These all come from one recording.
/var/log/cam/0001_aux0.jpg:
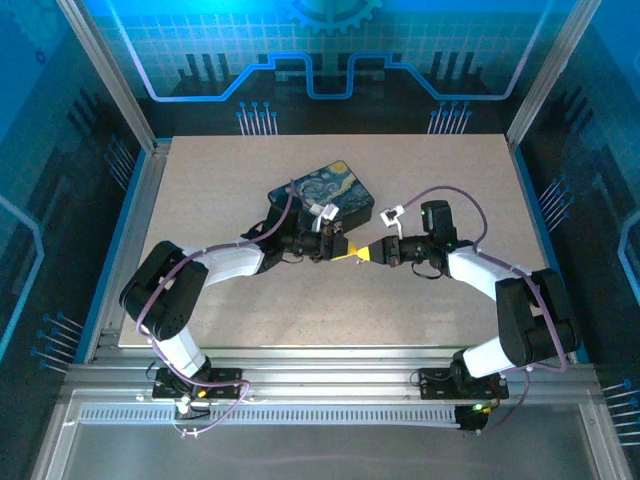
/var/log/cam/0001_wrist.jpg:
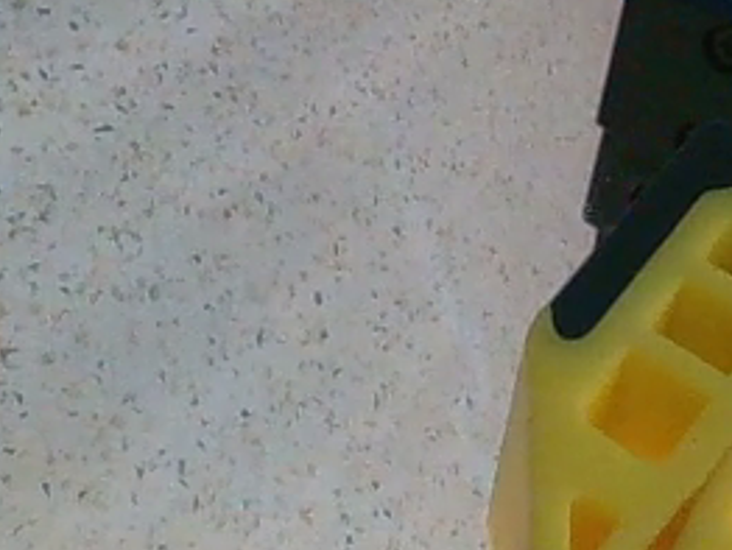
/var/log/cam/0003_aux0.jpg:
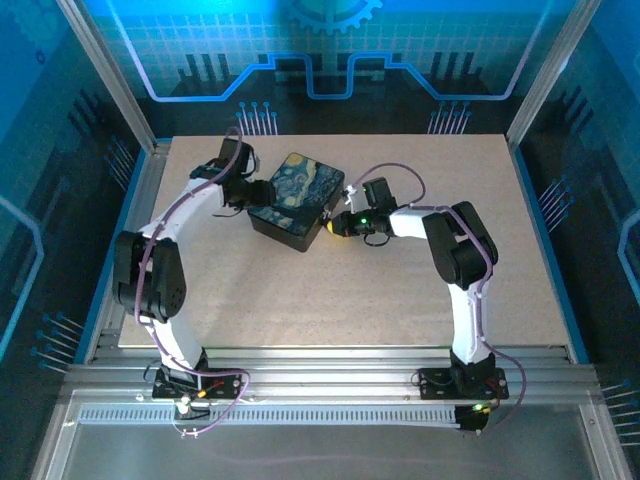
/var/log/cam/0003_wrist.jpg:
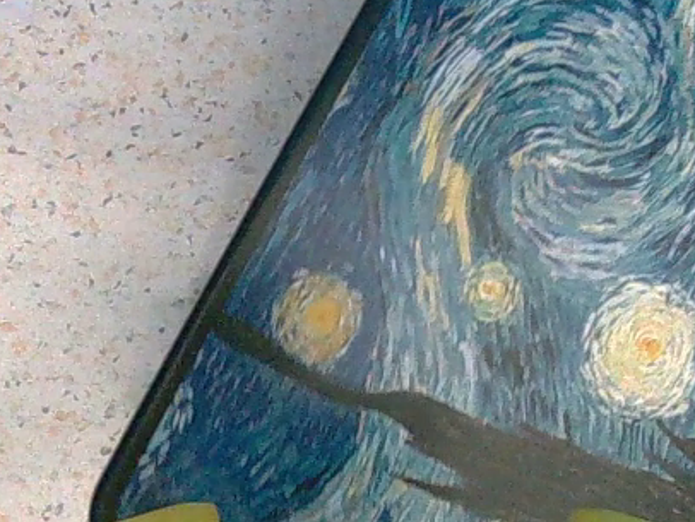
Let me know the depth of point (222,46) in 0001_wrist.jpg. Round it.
30 cm.
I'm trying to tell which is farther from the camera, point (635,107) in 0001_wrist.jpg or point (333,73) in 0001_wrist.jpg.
Point (333,73) in 0001_wrist.jpg.
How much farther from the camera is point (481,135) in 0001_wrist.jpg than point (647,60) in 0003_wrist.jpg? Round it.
27 cm.
